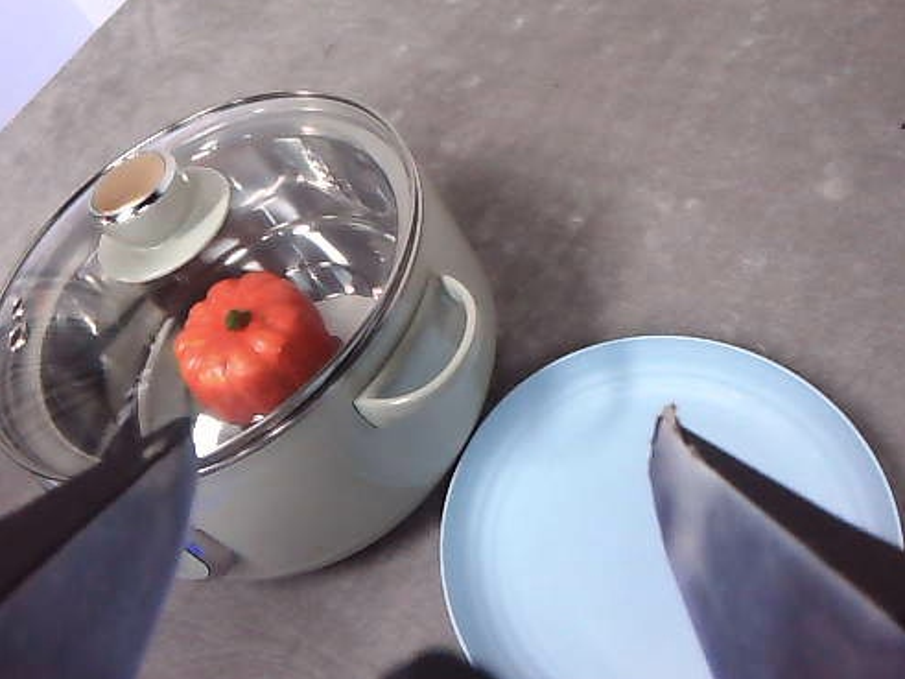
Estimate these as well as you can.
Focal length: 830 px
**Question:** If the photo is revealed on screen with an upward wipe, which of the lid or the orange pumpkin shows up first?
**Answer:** the orange pumpkin

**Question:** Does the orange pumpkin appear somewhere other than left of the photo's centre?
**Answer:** no

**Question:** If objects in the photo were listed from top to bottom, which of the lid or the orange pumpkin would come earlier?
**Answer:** the lid

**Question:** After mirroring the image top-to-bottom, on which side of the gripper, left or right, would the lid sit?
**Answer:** left

